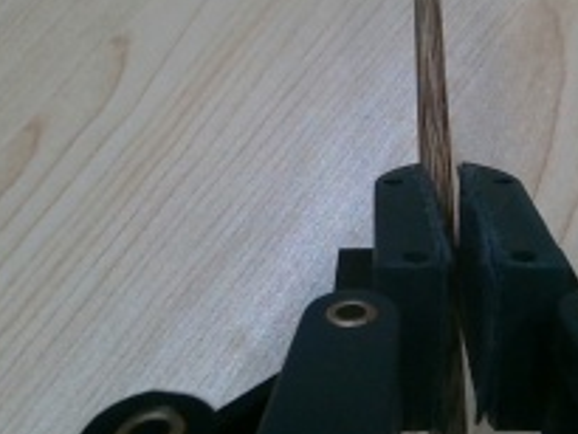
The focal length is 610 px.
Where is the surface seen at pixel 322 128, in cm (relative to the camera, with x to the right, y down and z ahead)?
(0.9, -2.2, 15.1)

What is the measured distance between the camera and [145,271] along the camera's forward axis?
5.71 inches

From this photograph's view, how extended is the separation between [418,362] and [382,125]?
3.19 inches

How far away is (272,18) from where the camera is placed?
170mm

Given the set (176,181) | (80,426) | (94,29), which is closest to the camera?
(80,426)

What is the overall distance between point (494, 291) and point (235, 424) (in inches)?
1.36

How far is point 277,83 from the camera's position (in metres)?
0.160

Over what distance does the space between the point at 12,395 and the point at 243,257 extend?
0.055 metres

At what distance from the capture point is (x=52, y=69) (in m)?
0.178

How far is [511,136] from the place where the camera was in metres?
0.138

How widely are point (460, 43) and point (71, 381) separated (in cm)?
12.0

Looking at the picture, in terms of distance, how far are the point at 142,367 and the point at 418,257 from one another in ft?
0.254

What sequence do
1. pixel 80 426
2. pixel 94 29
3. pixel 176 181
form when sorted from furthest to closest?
1. pixel 94 29
2. pixel 176 181
3. pixel 80 426

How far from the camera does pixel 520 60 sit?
0.146 metres

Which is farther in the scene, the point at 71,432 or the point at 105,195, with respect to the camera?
the point at 105,195

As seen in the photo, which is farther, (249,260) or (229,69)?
(229,69)

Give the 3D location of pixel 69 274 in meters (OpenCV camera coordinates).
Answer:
(-0.049, 0.013, 0.149)

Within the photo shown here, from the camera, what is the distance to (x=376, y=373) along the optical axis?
63 millimetres

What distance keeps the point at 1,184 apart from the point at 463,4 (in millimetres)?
128

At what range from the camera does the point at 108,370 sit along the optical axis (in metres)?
0.137

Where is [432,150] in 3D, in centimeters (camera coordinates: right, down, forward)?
(3.3, -1.5, 13.6)

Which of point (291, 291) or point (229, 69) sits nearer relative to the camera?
point (291, 291)

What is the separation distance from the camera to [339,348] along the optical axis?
2.63 inches
